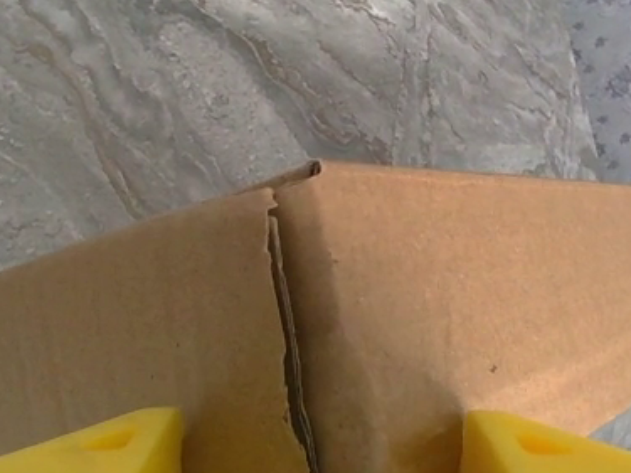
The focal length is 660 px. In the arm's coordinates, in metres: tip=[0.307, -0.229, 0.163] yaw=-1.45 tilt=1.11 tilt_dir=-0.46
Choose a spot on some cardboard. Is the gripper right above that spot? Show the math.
Cardboard: at (323, 315)
Going straight down, the gripper lands at: (323, 448)
Offset right in the picture ≈ -0.011 m
Offset up in the picture ≈ 0.015 m
Picture right, in the arm's axes = (cos(yaw), sin(yaw)) = (cos(-1.45), sin(-1.45)) = (0.121, -0.993)
Picture up, in the arm's axes = (-sin(yaw), cos(yaw)) = (0.993, 0.121)
Move = offset right · picture right + offset up · picture up = -0.011 · (0.121, -0.993) + 0.015 · (0.993, 0.121) = (0.014, 0.013) m
Target = tip + move = (0.307, -0.229) + (0.014, 0.013) = (0.321, -0.216) m
Length of the move = √(0.014² + 0.013²) = 0.019 m
Lined up (within 0.02 m)? 0.019 < 0.02, so yes
